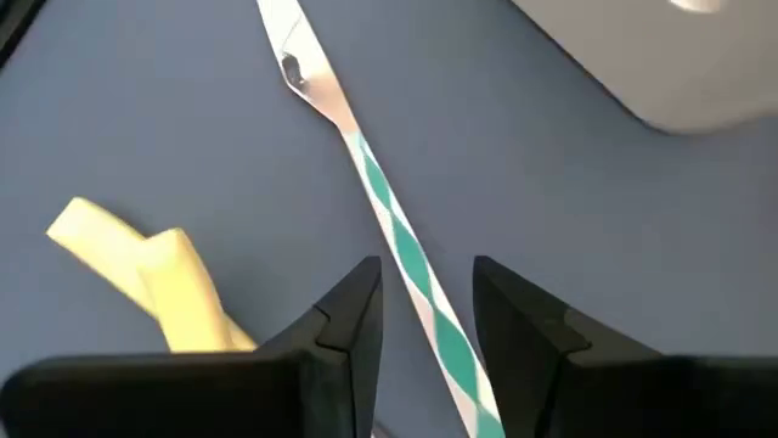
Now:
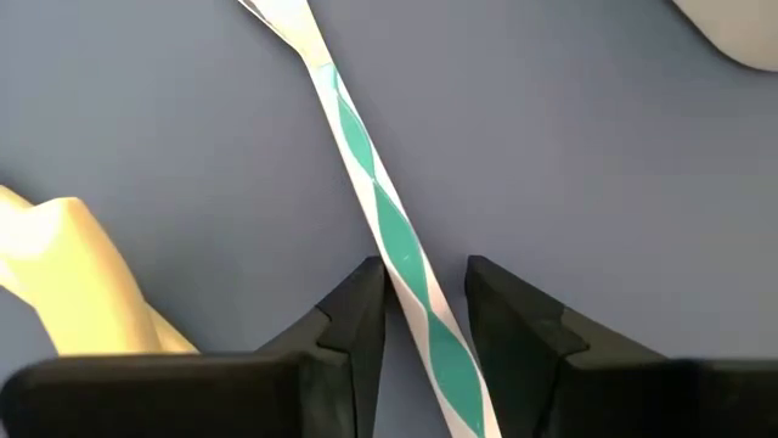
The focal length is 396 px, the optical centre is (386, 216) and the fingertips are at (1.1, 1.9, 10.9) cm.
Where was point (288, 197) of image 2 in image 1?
[328, 227]
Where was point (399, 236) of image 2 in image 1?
[409, 250]
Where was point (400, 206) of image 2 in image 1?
[410, 229]
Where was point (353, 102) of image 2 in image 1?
[372, 157]
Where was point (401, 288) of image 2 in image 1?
[412, 293]
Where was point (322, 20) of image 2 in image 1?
[352, 101]
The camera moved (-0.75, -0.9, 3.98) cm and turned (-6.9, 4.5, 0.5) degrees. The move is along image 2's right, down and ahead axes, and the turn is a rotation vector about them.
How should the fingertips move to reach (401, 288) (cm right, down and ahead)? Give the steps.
Match in image 1: (412, 293)
Lens distortion: small
Corrected for the turn = (412, 293) rotated by (6.9, -4.5, -0.5) degrees = (381, 244)
Parallax in y = 244 − 288 = -44 px
Pixels from centre = 244 − 216 = 28 px
Depth = (focal length × move down − pixels from centre × move ahead) ÷ parallax = (396 × (-0.9) − 28 × 3.98) ÷ (-44) = (-356.4 − 111.44) ÷ (-44) = -467.84 ÷ (-44) = 10.6 cm
Right of the camera = (x − centre x) × depth ÷ focal length = (401 − 386) × 10.6 ÷ 396 = 0.4 cm
Down from the camera = (y − centre y) × depth ÷ focal length = (288 − 216) × 10.6 ÷ 396 = 1.9 cm
Offset = (right, down, depth) − fingertips = (0.4, 1.9, 10.6) − (1.1, 1.9, 10.9) = (-0.7, 0.0, -0.3) cm
Between the fingers? yes
